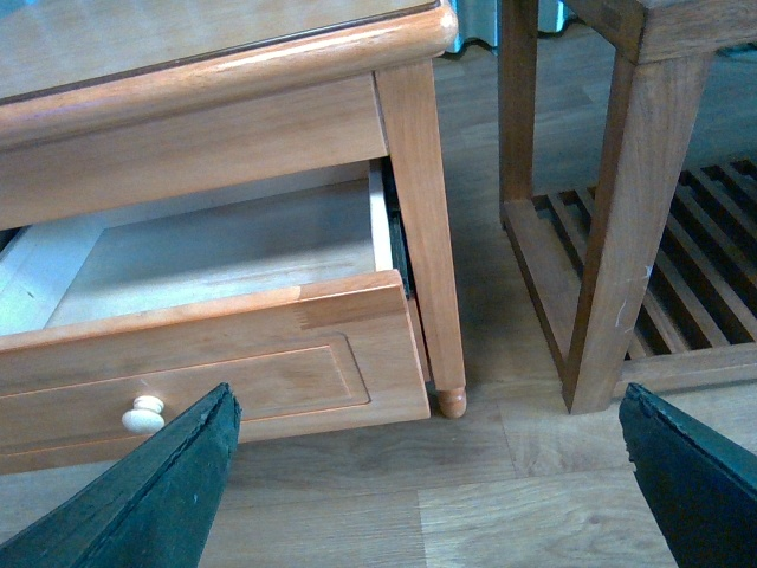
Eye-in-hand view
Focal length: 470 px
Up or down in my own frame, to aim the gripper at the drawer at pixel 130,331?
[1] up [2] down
[2]
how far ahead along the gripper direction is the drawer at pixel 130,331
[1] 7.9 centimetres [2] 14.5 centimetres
[2]
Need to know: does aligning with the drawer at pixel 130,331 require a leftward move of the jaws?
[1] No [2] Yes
[2]
